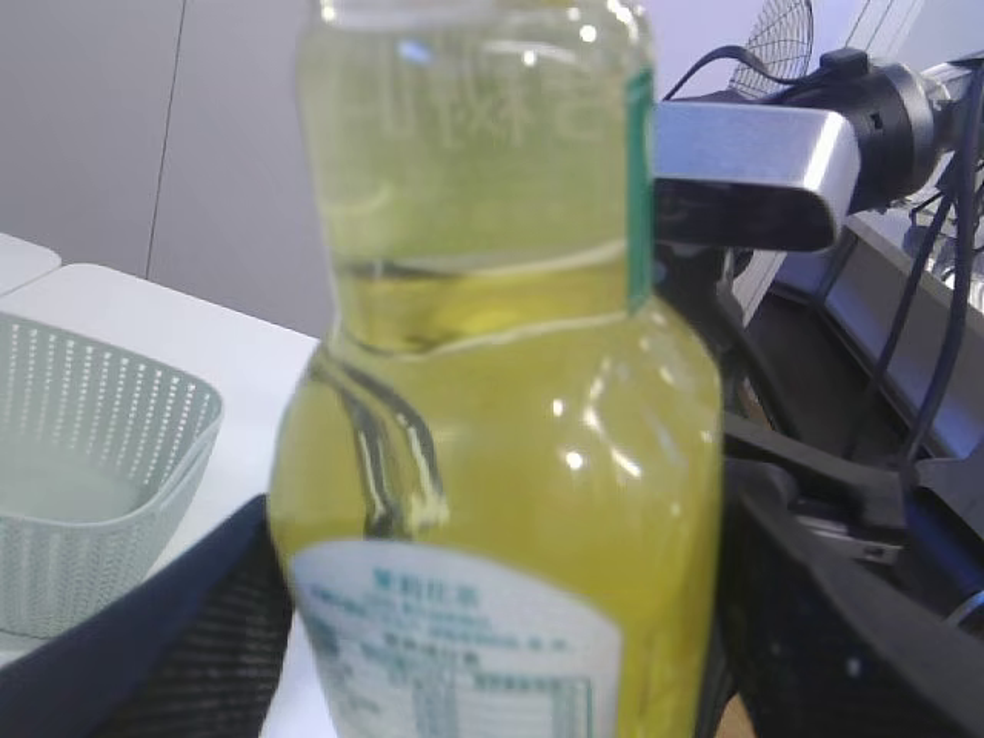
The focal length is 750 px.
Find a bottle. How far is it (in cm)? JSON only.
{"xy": [497, 488], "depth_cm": 8.4}
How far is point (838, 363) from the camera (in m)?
3.017
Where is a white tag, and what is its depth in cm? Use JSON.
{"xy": [438, 641], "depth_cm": 8.8}
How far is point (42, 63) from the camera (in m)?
1.106
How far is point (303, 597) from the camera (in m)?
0.096
